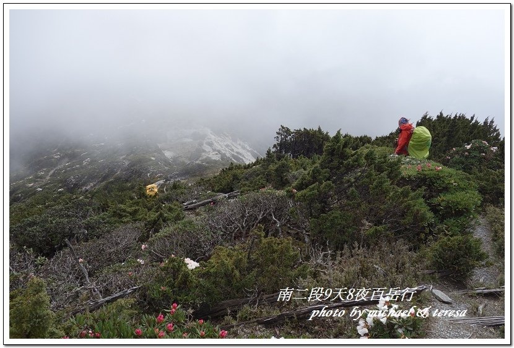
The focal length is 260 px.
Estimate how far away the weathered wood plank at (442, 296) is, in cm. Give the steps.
Edges: (431, 289), (451, 303)
Physical span ≈ 30.4 cm
Span in pixels = √((451 - 431)² + (303 - 289)²) = 24 px
Depth = focal length · physical span / span in pixels = 260 · 30.4 / 24 = 329.3 cm
